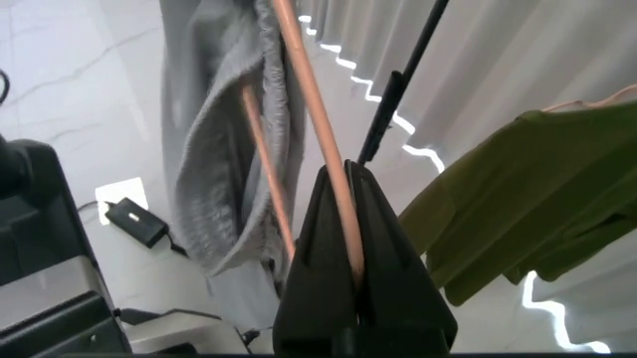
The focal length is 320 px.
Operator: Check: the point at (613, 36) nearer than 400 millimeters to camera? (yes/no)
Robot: no
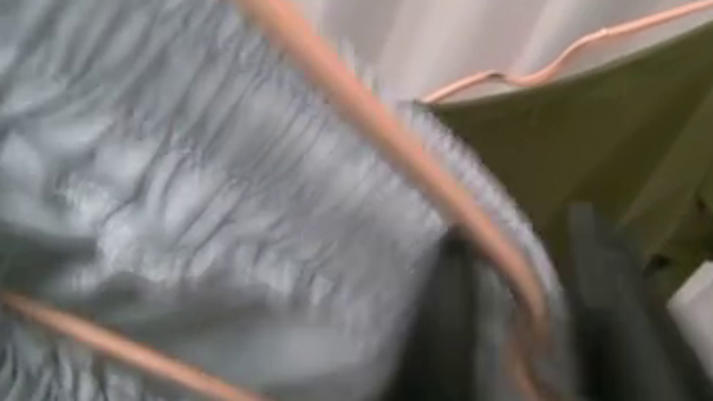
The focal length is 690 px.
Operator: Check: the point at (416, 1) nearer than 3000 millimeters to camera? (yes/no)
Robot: yes
